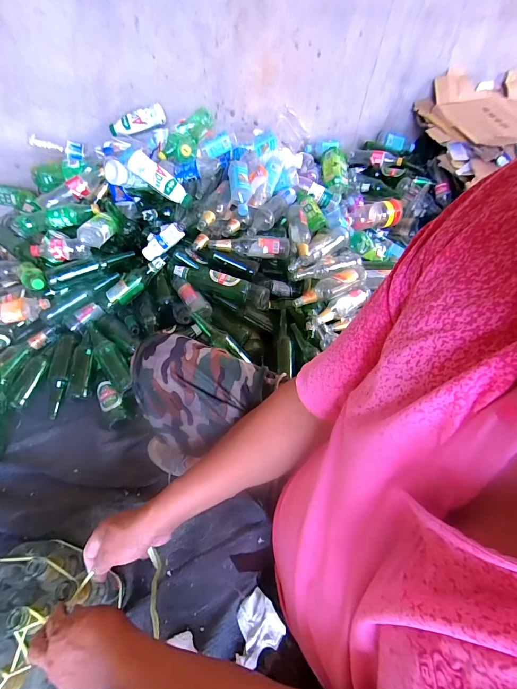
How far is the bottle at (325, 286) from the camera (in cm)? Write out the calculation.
Opposite edges: (293, 305), (365, 270)
Real size ~ 25.6 cm
Apparent size = sqrt((365 - 293)**2 + (305 - 270)**2) = 80 px
Focal length ~ 320 px
Distance = focal length * real size / apparent size = 320 * 25.6 / 80 = 102.4 cm
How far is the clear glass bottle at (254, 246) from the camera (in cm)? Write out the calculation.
Opposite edges: (208, 245), (290, 247)
Real size ~ 26.3 cm
Apparent size = sqrt((290 - 208)**2 + (247 - 245)**2) = 82 px
Distance = focal length * real size / apparent size = 320 * 26.3 / 82 = 102.6 cm
